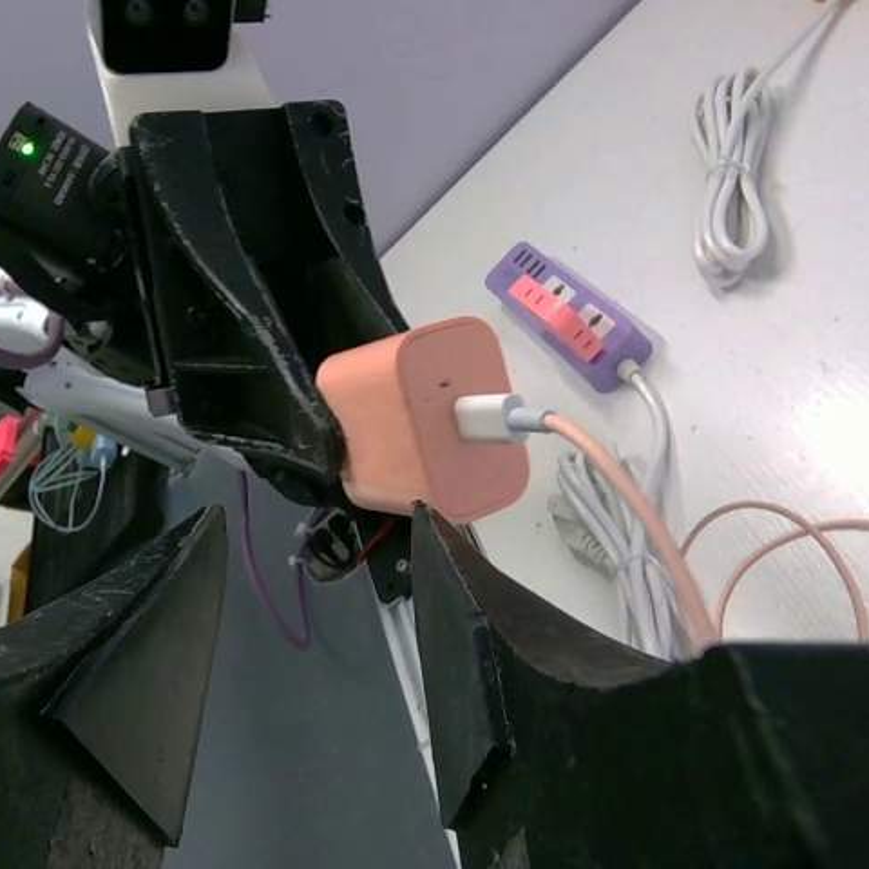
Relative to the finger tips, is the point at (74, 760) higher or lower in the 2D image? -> lower
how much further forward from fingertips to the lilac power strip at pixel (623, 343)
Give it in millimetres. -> 273 millimetres
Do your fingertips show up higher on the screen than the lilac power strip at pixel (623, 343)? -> no
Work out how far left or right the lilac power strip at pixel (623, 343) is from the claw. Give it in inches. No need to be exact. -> right 8 inches
